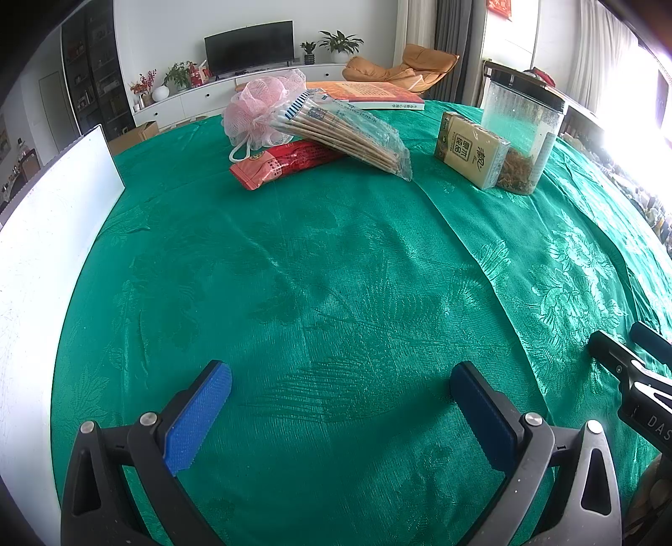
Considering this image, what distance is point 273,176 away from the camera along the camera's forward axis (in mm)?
188

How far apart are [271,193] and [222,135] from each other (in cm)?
20.3

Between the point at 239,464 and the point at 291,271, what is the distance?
0.349ft

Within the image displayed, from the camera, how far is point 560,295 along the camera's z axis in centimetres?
13.9

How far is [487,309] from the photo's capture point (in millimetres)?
134

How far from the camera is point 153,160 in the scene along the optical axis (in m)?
0.27

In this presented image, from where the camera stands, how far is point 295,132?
7.44 inches

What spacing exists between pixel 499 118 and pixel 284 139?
0.23 metres

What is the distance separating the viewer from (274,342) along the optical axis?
0.12 meters

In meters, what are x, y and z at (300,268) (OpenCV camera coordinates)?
(-0.022, -0.013, 0.150)

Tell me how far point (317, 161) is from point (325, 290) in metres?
0.14

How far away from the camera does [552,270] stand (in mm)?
151

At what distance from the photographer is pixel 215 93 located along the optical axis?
6.578 feet

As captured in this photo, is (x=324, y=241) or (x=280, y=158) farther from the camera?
(x=280, y=158)

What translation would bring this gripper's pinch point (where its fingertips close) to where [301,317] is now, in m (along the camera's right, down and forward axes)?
(-0.018, -0.021, 0.001)

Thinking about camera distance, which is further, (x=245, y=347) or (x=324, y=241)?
(x=324, y=241)

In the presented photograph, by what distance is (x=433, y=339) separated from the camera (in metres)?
0.12

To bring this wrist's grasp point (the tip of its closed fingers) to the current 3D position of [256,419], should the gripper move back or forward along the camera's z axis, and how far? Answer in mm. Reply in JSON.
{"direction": "back", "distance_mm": 30}

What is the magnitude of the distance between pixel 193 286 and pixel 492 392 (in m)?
0.17

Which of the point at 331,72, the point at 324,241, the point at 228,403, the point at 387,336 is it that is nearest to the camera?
the point at 228,403

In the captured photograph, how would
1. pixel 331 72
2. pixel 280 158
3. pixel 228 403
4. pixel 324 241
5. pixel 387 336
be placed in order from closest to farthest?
pixel 228 403
pixel 387 336
pixel 324 241
pixel 280 158
pixel 331 72

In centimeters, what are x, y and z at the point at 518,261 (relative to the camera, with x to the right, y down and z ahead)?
(13.1, -2.2, 15.6)

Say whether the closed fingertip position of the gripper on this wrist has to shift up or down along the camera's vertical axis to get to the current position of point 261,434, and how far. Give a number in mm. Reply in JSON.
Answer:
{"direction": "down", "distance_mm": 28}

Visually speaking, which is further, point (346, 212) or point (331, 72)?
point (331, 72)

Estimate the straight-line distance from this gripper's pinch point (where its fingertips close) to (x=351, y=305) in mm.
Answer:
28

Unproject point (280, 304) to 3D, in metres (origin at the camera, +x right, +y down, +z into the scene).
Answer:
(-0.031, 0.007, 0.136)

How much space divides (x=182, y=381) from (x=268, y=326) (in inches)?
2.16
